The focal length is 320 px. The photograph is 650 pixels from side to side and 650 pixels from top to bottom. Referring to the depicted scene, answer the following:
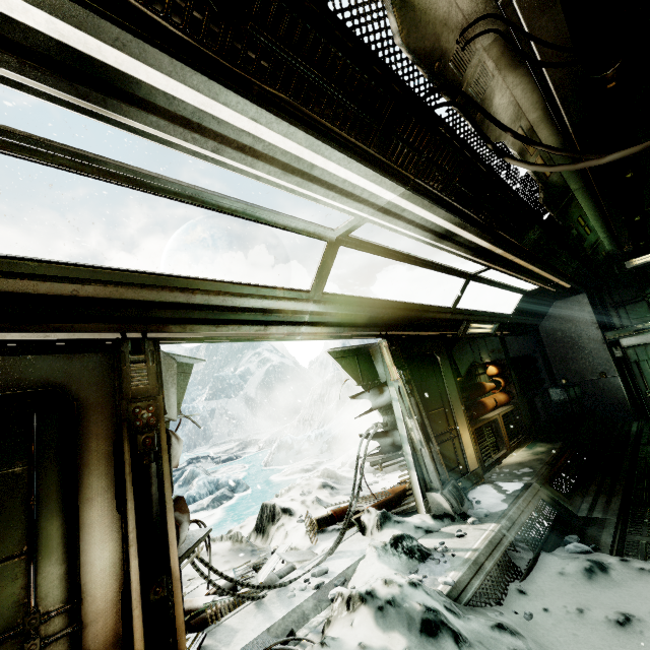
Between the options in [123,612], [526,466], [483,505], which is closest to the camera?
[123,612]

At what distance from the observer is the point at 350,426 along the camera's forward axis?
18.7 meters

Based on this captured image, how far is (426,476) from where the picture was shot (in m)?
4.79

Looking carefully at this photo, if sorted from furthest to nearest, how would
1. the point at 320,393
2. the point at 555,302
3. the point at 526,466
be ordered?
the point at 320,393, the point at 555,302, the point at 526,466

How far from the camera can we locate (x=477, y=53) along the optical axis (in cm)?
245

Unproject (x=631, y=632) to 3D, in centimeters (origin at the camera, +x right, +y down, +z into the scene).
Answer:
(253, 254, 269)

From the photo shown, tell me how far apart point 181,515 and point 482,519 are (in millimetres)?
3780

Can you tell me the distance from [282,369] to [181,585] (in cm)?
5286

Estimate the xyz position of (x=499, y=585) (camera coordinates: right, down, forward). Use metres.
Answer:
(1.79, 2.67, 3.33)

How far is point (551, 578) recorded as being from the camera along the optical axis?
3469 mm

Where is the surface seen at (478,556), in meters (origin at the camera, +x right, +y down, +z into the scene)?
(1.68, 2.53, 3.55)

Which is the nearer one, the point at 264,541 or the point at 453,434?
the point at 453,434

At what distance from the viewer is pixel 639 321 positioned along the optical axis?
9.55m

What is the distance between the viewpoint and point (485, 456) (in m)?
6.64

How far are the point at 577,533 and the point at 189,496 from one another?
13.2 meters

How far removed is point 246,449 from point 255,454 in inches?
144

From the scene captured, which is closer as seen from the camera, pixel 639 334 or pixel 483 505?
pixel 483 505

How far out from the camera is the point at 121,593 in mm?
2113

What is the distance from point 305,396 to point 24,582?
50.4 meters

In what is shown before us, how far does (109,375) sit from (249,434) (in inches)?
1653

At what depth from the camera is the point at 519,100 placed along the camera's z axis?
3.01 meters

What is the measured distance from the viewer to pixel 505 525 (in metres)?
4.12

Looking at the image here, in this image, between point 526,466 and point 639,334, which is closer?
point 526,466
